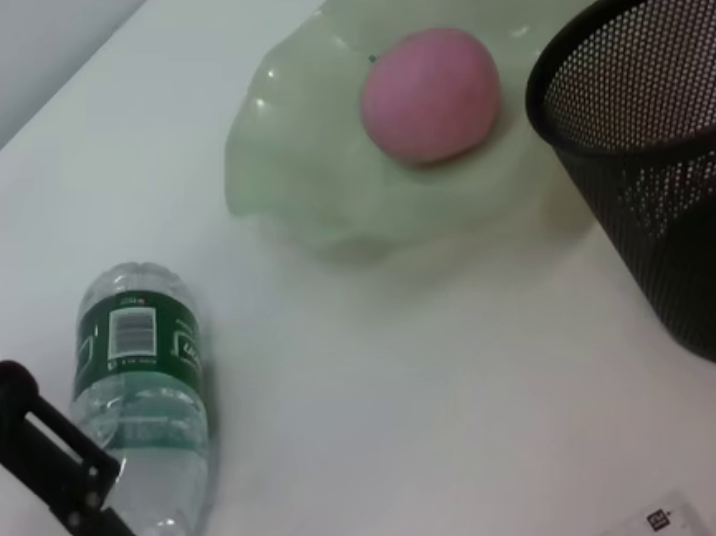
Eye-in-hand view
Question: Let me know the depth of the green fruit plate located at (321, 182). [centimetres]
Answer: Approximately 51.0 cm.

Question: What gripper opening do I need for the peach located at (432, 91)? [centimetres]
Answer: Approximately 6.6 cm.

